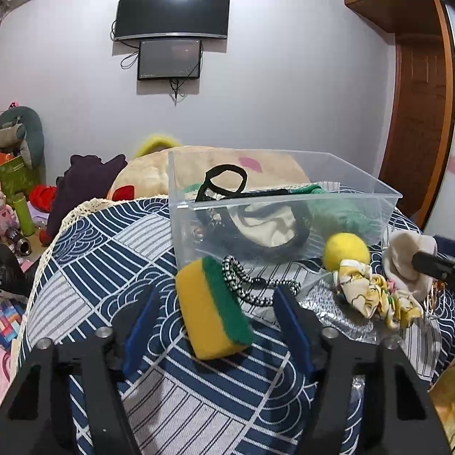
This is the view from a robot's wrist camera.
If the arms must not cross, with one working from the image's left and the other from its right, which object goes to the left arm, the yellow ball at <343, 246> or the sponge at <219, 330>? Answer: The sponge
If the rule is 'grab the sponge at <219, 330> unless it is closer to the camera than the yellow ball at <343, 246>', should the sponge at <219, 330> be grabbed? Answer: No
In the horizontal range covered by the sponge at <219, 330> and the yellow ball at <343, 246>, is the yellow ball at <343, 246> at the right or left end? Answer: Right
